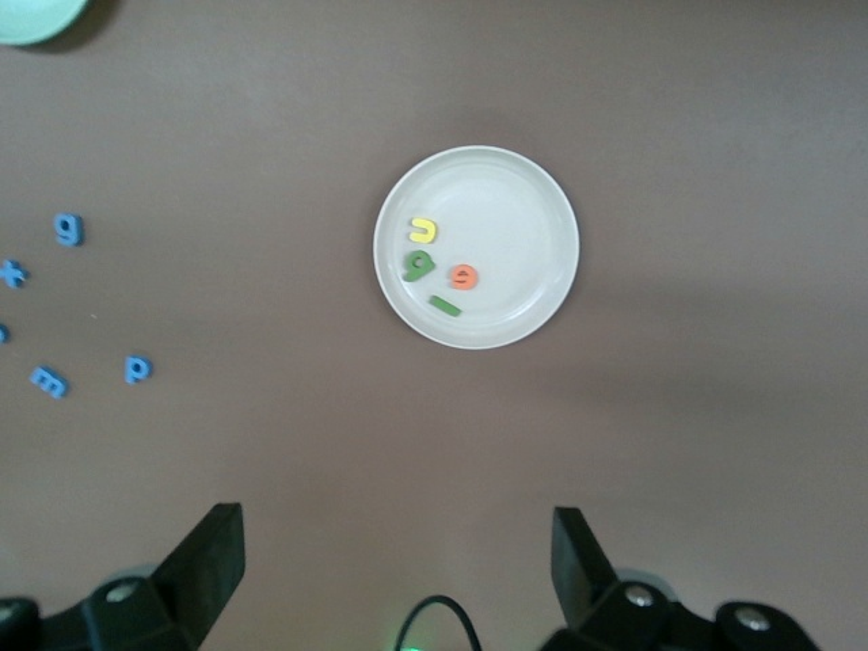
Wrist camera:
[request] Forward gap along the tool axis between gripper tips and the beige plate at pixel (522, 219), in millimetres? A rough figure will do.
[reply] 370 mm.
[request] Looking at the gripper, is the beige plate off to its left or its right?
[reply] Right.
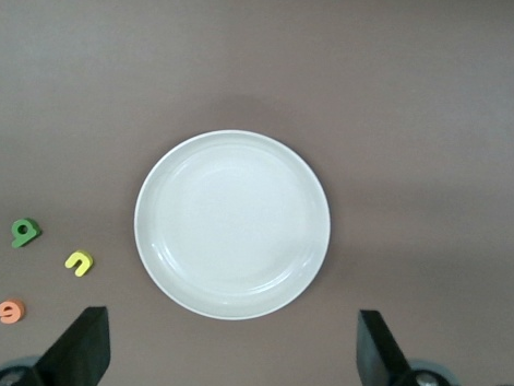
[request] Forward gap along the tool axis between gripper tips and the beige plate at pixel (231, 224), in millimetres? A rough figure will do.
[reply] 284 mm.
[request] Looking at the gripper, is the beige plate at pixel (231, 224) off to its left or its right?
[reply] Left.
